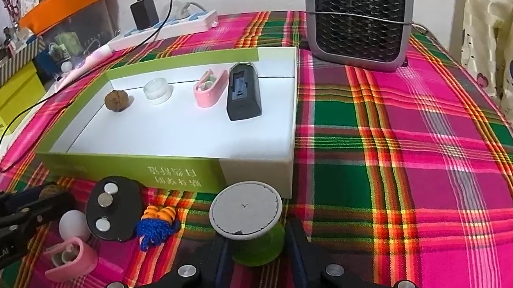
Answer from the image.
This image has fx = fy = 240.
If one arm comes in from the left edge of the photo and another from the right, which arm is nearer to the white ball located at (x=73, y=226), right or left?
left

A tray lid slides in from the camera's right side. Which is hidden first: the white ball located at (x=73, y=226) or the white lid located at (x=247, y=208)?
the white lid

